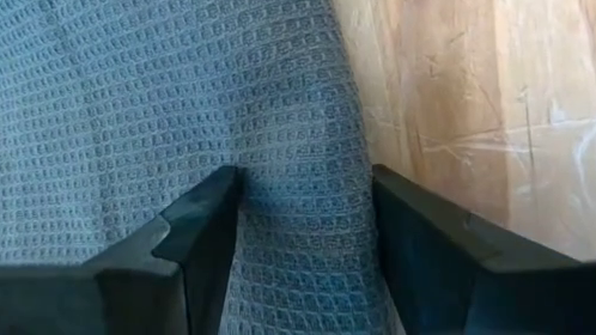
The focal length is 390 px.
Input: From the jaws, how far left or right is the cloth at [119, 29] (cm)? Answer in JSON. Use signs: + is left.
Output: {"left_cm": 5.5}
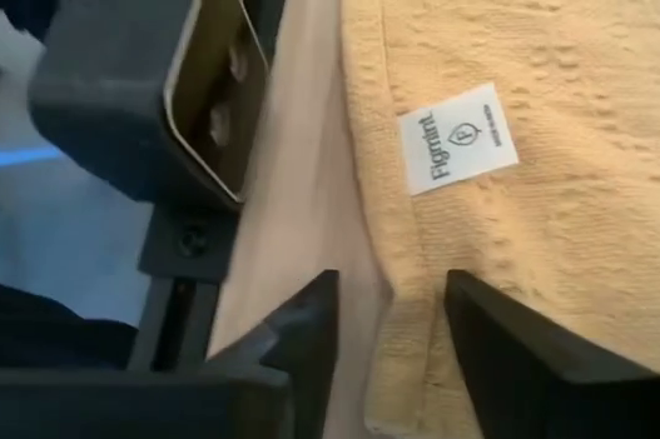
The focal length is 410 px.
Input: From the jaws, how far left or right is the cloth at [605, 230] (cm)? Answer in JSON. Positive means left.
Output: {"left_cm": -5.7}
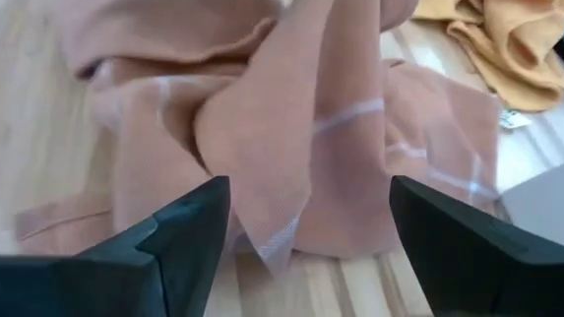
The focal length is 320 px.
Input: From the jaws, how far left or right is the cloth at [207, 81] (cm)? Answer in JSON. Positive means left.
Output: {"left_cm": 5.8}
